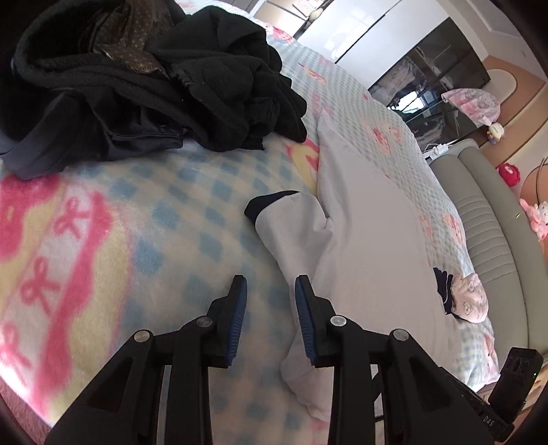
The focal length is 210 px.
### what is distance of the blue checked blanket at 192,219 to the camera
4.8 inches

### what is distance of the point at 406,302 to the camera
9.6 inches

### what is distance of the point at 140,276 to the camera
3.3 inches

### what is distance of the point at 306,293 to the camera
3.8 inches

### what is distance of the point at 202,346 to the camera
2.6 inches

### what is distance of the point at 269,351 to the camera
4.5 inches

### Guess how far the point at 173,134 is from the lens.
5.5 inches

